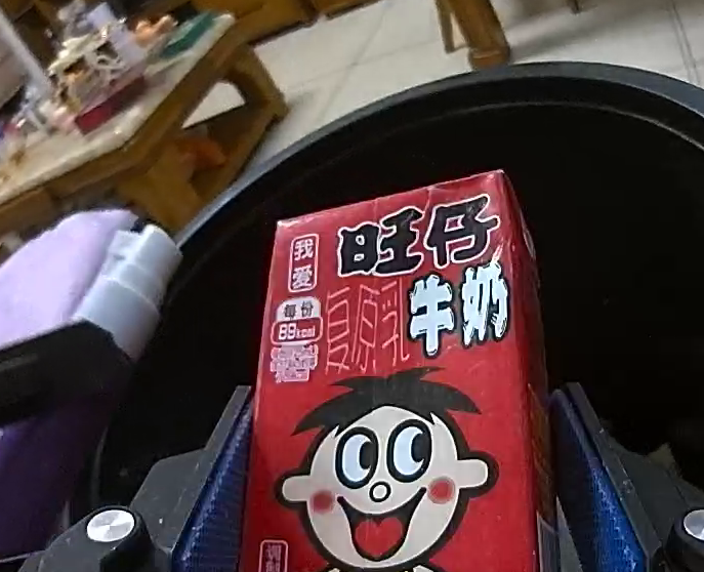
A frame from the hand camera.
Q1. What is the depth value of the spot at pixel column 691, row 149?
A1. 7.3 inches.

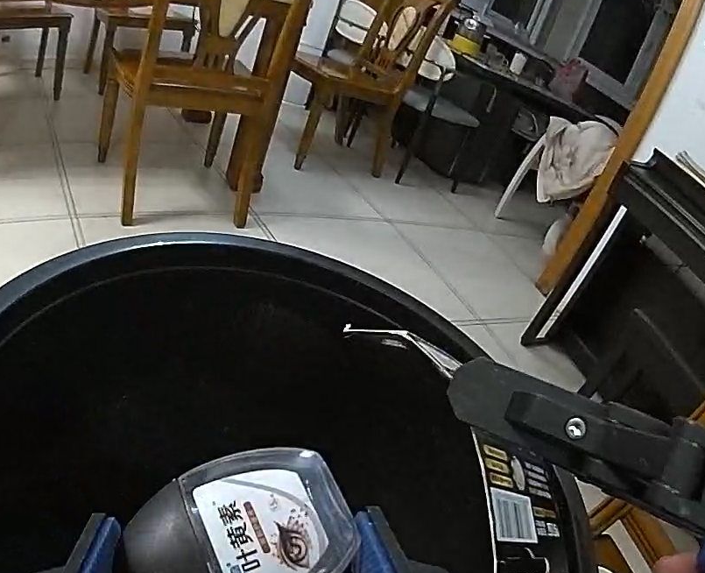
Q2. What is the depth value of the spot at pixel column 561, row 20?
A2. 168.5 inches.

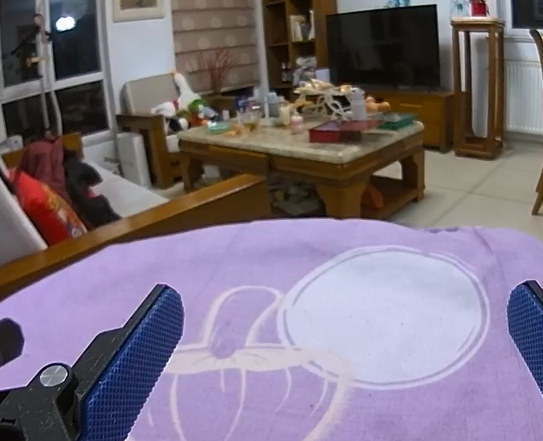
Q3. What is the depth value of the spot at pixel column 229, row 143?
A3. 82.3 inches.

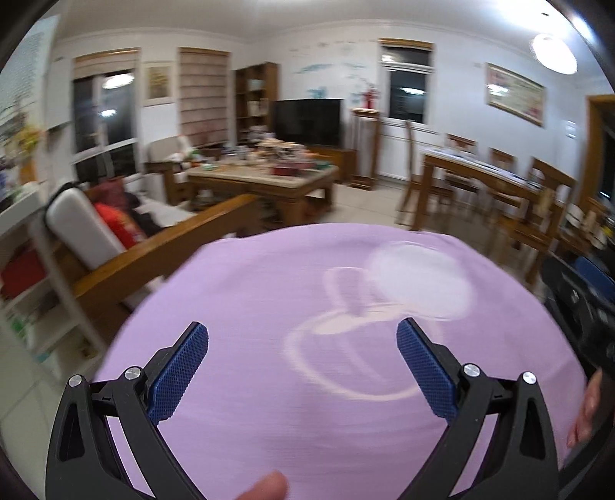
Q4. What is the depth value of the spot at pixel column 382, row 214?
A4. 89.7 inches.

